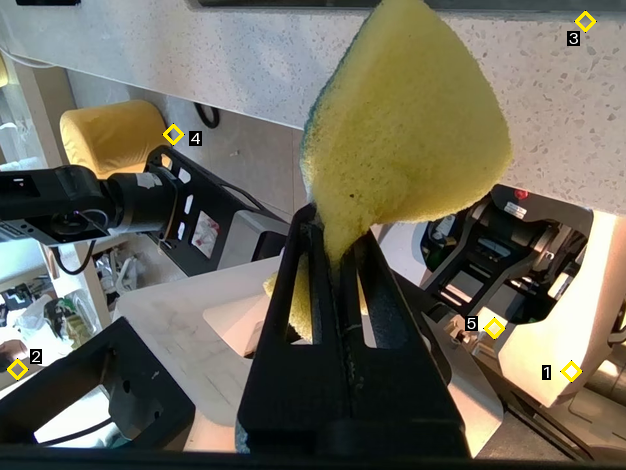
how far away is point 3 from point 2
4188 millimeters
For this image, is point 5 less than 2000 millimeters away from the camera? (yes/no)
yes
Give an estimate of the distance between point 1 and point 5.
229 millimeters
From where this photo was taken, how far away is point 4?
2309 millimeters
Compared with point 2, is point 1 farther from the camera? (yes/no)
no
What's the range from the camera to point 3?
226 millimeters
